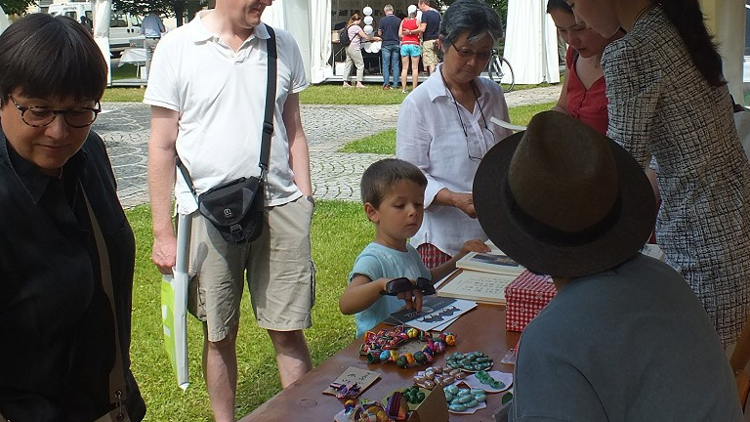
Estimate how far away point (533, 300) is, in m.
2.23
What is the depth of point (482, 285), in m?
2.60
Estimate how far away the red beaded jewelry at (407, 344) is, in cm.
210.9
